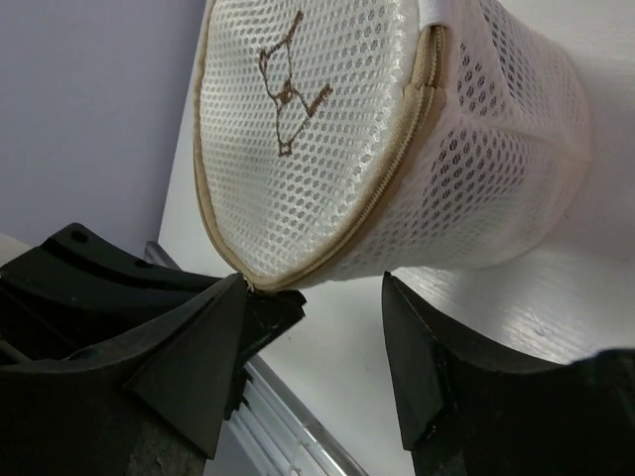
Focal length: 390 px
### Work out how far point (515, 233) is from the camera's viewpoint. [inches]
Around 7.9 in

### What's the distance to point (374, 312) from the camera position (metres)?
Around 0.319 m

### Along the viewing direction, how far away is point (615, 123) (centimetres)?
Around 20.7 cm

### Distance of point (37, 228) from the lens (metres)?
Around 0.604 m

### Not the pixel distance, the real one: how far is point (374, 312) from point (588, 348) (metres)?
Around 0.151 m

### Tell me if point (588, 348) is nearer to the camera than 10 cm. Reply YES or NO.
NO

